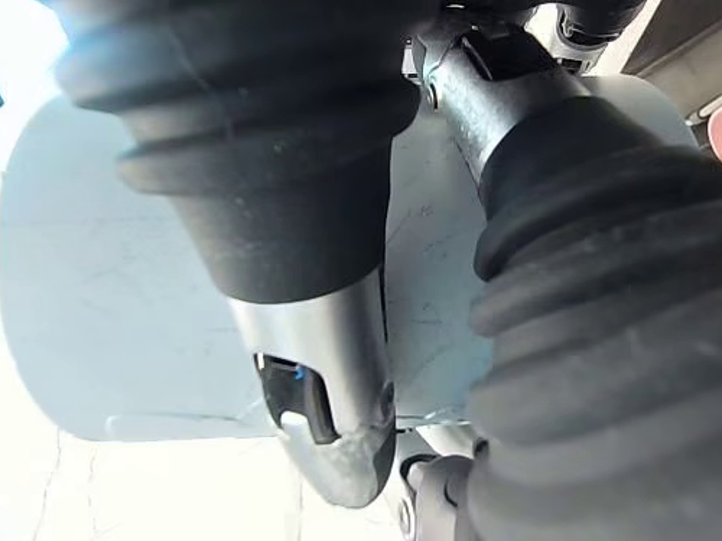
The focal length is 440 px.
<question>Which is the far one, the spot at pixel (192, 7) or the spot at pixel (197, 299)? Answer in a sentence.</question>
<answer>Looking at the spot at pixel (192, 7) and the spot at pixel (197, 299), the one further back is the spot at pixel (197, 299).</answer>
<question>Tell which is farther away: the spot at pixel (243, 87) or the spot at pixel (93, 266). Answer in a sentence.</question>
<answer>Out of the spot at pixel (243, 87) and the spot at pixel (93, 266), the one further from the camera is the spot at pixel (93, 266).</answer>
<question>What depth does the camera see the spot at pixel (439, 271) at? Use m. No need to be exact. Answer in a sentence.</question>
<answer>The scene depth at the spot at pixel (439, 271) is 0.09 m.</answer>
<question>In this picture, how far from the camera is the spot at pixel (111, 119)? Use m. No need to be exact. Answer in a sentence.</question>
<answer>The estimated depth of the spot at pixel (111, 119) from the camera is 0.08 m.</answer>
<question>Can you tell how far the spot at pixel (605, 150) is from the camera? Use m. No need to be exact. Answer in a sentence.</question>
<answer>Looking through the camera, the spot at pixel (605, 150) is about 0.06 m away.</answer>
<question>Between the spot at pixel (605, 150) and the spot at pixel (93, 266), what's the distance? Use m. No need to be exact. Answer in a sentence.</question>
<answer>distance from the spot at pixel (605, 150) to the spot at pixel (93, 266) is roughly 0.09 m</answer>
